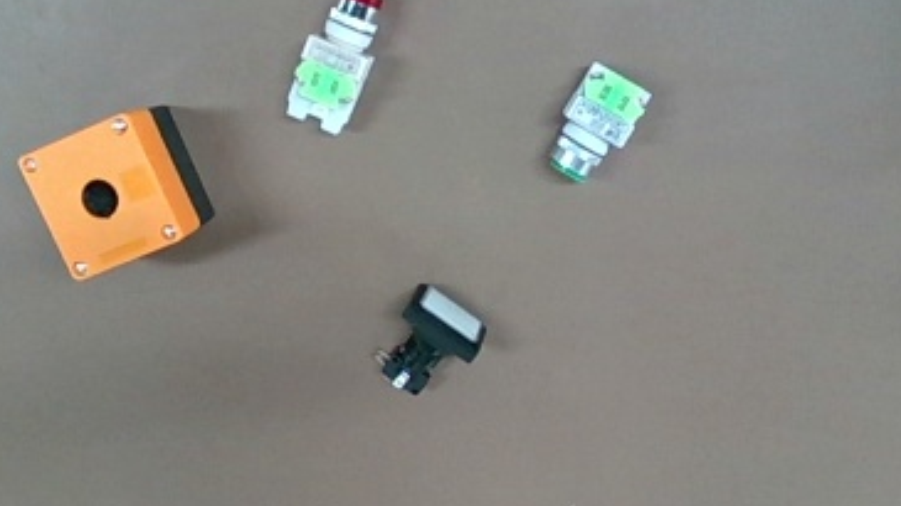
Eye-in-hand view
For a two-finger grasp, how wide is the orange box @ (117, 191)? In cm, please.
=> 8.6
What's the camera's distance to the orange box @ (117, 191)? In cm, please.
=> 52.8
